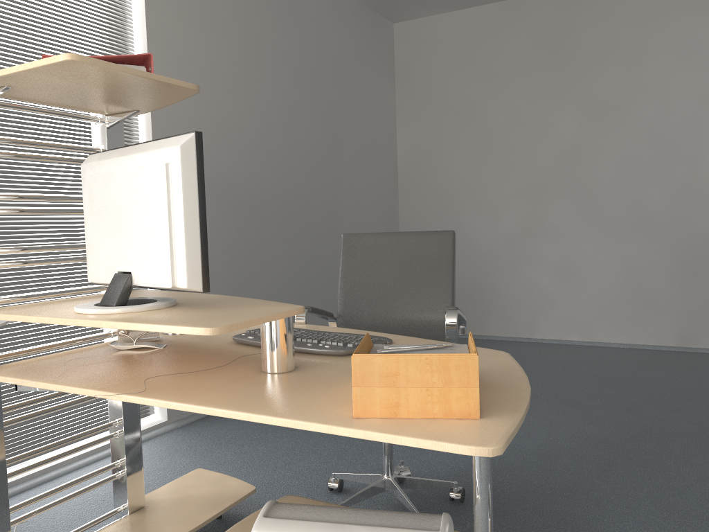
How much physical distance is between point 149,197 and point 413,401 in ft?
2.66

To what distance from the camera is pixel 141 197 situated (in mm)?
1493

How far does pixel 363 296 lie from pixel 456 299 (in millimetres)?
3374

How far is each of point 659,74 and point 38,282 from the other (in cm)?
462

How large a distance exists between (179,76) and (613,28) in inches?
139

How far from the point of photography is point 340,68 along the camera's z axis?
4.99 meters

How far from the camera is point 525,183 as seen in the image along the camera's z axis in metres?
5.38

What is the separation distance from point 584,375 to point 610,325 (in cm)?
109

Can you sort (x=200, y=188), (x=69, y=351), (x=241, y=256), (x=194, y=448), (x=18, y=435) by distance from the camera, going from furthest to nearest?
(x=241, y=256), (x=194, y=448), (x=18, y=435), (x=69, y=351), (x=200, y=188)

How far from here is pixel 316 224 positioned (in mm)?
4680

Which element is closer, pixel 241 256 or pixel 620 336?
pixel 241 256

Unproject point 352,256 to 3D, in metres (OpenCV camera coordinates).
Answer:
(-0.01, -0.04, 2.59)

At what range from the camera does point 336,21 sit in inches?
194

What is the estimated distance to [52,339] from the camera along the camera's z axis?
9.27ft

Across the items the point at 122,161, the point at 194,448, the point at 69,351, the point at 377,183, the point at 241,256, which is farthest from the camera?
the point at 377,183

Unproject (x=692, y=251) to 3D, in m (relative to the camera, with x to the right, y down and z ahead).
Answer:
(2.65, -0.11, 4.80)

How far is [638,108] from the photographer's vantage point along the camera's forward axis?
4.91 metres

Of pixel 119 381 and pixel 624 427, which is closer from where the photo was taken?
pixel 119 381

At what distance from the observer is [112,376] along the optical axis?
4.91 feet

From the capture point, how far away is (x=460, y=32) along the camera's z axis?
5.56m

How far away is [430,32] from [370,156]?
135cm

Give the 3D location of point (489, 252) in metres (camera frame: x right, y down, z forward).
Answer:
(1.22, -0.12, 5.58)

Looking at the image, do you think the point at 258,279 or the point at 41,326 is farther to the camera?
the point at 258,279
